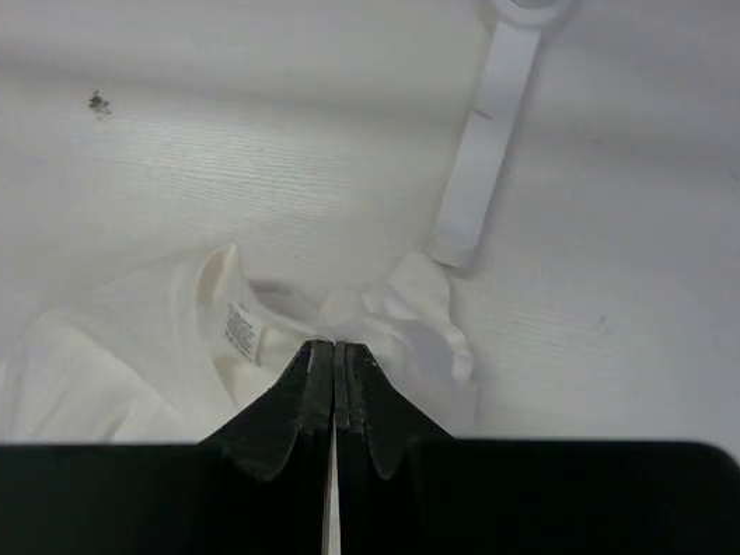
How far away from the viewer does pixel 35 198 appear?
1.261 ft

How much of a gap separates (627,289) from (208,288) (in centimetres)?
26.5

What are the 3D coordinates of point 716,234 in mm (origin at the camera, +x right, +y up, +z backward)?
(222, 27, -366)

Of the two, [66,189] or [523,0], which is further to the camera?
[66,189]

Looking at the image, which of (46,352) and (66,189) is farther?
(66,189)

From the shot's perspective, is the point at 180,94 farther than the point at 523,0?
Yes

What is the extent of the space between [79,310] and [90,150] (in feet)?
0.398

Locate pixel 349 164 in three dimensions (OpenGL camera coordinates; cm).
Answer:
(-1.4, 7.7, -37.8)

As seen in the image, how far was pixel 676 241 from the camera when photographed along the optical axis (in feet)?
1.202

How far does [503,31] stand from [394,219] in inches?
5.48

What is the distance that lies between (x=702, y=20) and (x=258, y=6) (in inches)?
11.80

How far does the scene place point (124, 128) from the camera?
385 millimetres

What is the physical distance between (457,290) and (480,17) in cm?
18.8

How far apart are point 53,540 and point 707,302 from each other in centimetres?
40.7

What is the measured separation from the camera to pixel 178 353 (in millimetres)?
312

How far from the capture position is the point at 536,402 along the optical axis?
0.363 meters

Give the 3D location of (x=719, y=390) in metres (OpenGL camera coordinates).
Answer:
(0.220, -0.071, -0.360)

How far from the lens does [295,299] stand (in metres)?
0.370

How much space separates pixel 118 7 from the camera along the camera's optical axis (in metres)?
0.391

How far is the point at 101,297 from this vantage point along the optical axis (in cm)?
34.5

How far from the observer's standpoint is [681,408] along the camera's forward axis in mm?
360
